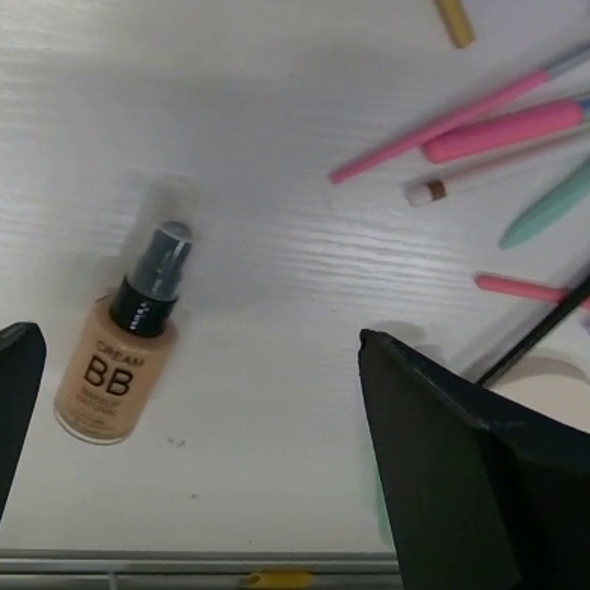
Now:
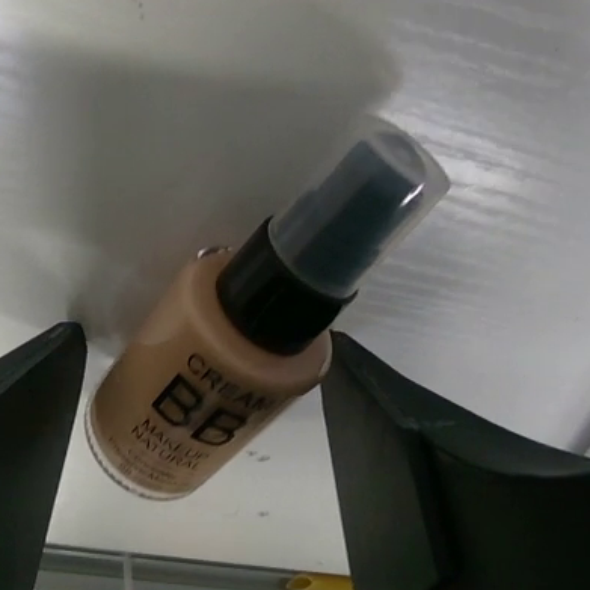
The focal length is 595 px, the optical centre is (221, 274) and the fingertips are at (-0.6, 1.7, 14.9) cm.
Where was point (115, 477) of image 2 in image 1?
[73, 434]
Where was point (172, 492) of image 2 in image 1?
[107, 438]
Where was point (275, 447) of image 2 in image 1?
[188, 433]
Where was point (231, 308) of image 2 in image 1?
[115, 316]
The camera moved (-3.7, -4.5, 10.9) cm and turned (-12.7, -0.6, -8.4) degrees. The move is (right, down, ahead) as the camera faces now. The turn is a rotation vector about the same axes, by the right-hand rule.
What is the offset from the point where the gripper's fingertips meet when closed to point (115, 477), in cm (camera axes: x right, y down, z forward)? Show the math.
Match in image 1: (73, 434)
Lens distortion: small
Without the rotation = (73, 434) rotated by (12.7, 0.6, 8.4) degrees = (72, 277)
Disparity in y = 277 - 477 = -200 px
Pixels from centre = 277 - 274 = 3 px
Depth = (focal length · move down - pixels from centre · move ahead) / disparity = (595 · (-4.5) - 3 · 10.9) / (-200) = (-2677.5 - 32.7) / (-200) = -2710.2 / (-200) = 13.6 cm
Right of the camera = (x - centre x) · depth / focal length = (115 - 221) · 13.6 / 595 = -2.4 cm
Down from the camera = (y - centre y) · depth / focal length = (477 - 274) · 13.6 / 595 = 4.6 cm
From the fingertips = (right, down, depth) - fingertips = (-2.4, 4.6, 13.6) - (-0.6, 1.7, 14.9) = (-1.8, 2.9, -1.3) cm
Between the fingers? maybe
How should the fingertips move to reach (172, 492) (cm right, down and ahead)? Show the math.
Match in image 1: (107, 438)
Lens distortion: small
Without the rotation = (107, 438) rotated by (12.7, 0.6, 8.4) degrees = (104, 285)
Disparity in y = 285 - 492 = -207 px
Pixels from centre = 285 - 274 = 11 px
Depth = (focal length · move down - pixels from centre · move ahead) / disparity = (595 · (-4.5) - 11 · 10.9) / (-207) = (-2677.5 - 119.9) / (-207) = -2797.4 / (-207) = 13.5 cm
Right of the camera = (x - centre x) · depth / focal length = (172 - 221) · 13.5 / 595 = -1.1 cm
Down from the camera = (y - centre y) · depth / focal length = (492 - 274) · 13.5 / 595 = 4.9 cm
From the fingertips = (right, down, depth) - fingertips = (-1.1, 4.9, 13.5) - (-0.6, 1.7, 14.9) = (-0.5, 3.2, -1.4) cm
Between the fingers? maybe
